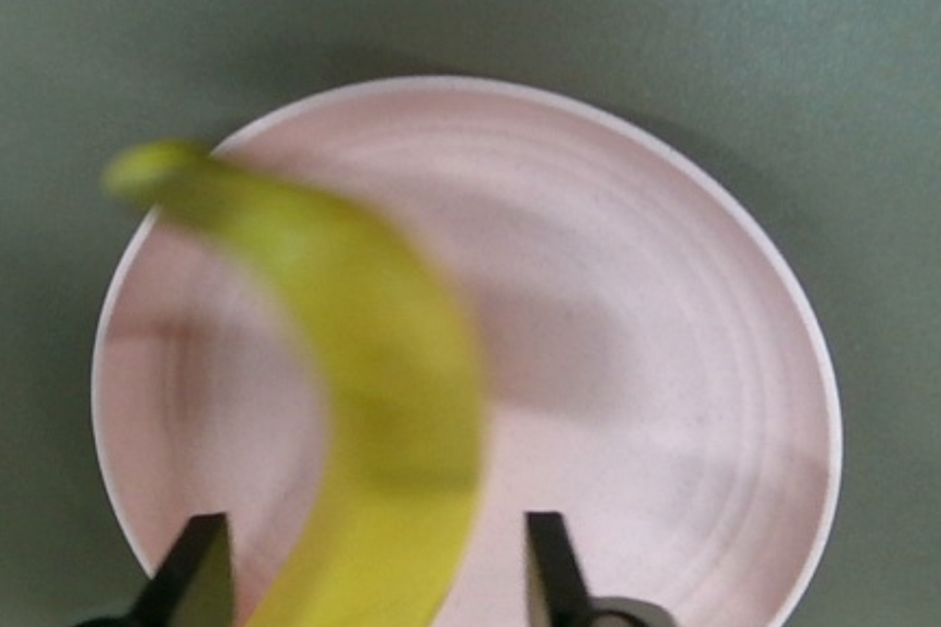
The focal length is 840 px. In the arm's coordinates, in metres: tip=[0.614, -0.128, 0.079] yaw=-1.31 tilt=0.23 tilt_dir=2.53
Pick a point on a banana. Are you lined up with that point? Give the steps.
Banana: pixel (365, 448)
Where the gripper would land: (420, 443)
Gap right in the image ≈ -0.014 m
Gap up in the image ≈ -0.001 m
Image right, in the arm's axes = (cos(yaw), sin(yaw)) = (cos(-1.31), sin(-1.31)) = (0.258, -0.966)
Image up, in the arm's axes = (-sin(yaw), cos(yaw)) = (0.966, 0.258)
Move = gap right × image right + gap up × image up = -0.014 × (0.258, -0.966) + (-0.001) × (0.966, 0.258) = (-0.005, 0.013) m
New position = tip + move = (0.614, -0.128) + (-0.005, 0.013) = (0.609, -0.115) m
Length of the move = √((-0.005)² + 0.013²) = 0.014 m
Lined up (within 0.02 m)? 0.014 < 0.02, so yes
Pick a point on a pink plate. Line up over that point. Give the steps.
Pink plate: pixel (666, 359)
Where the gripper would land: (420, 443)
Gap right in the image ≈ 0.060 m
Gap up in the image ≈ 0.017 m
Image right, in the arm's axes = (cos(yaw), sin(yaw)) = (cos(-1.31), sin(-1.31)) = (0.258, -0.966)
Image up, in the arm's axes = (-sin(yaw), cos(yaw)) = (0.966, 0.258)
Move = gap right × image right + gap up × image up = 0.060 × (0.258, -0.966) + 0.017 × (0.966, 0.258) = (0.032, -0.054) m
New position = tip + move = (0.614, -0.128) + (0.032, -0.054) = (0.646, -0.182) m
Length of the move = √(0.032² + (-0.054)²) = 0.063 m
Lined up to begin with (within 0.02 m)? 0.063 ≥ 0.02, so no
